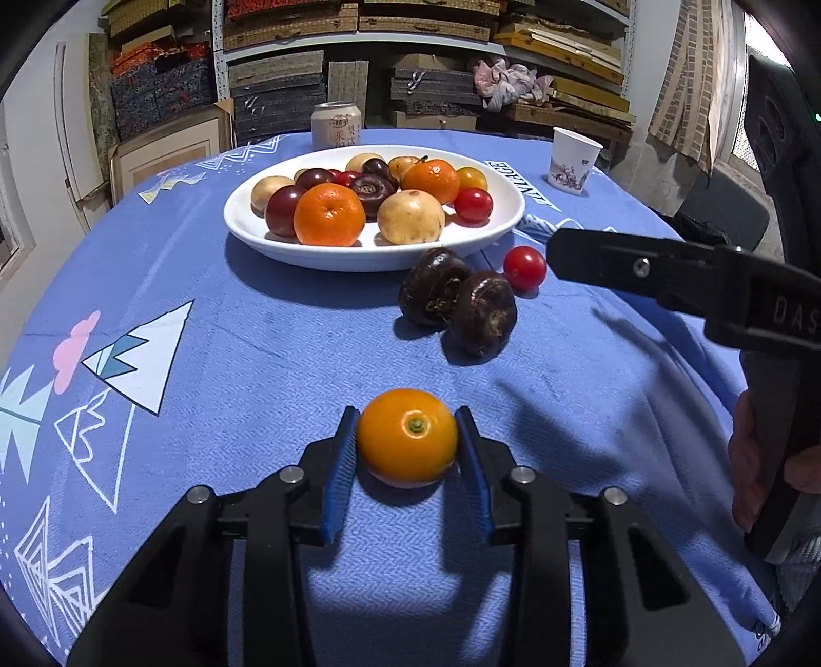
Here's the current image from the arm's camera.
Versus the small orange fruit at pixel (x=407, y=436), is the blue patterned cloth at pixel (x=256, y=359) closer or farther in camera depth?

farther

Taking the blue patterned cloth at pixel (x=256, y=359) as the fixed target, in which direction, right or left, must the small orange fruit at pixel (x=407, y=436) travel within the frame?

left

Is the small orange fruit at pixel (x=407, y=436) thinner than 7 cm in width?

Yes

